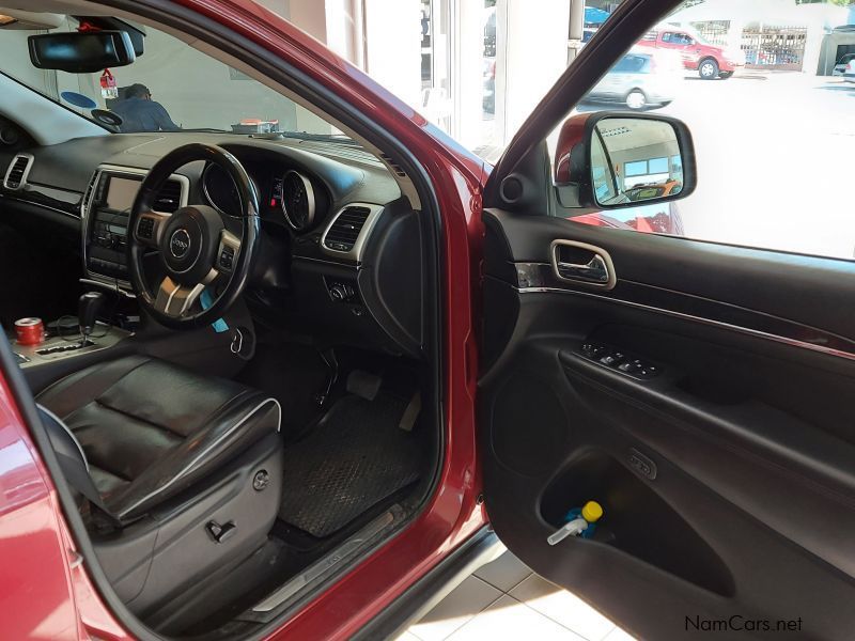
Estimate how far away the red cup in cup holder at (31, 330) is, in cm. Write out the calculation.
Edge pixels: (15, 331), (44, 331)
Physical span ≈ 8.0 cm
Span in pixels = 44 - 15 = 29 px
Focal length ≈ 710 px
Depth = focal length × physical span / span in pixels = 710 × 8.0 / 29 = 195.9 cm
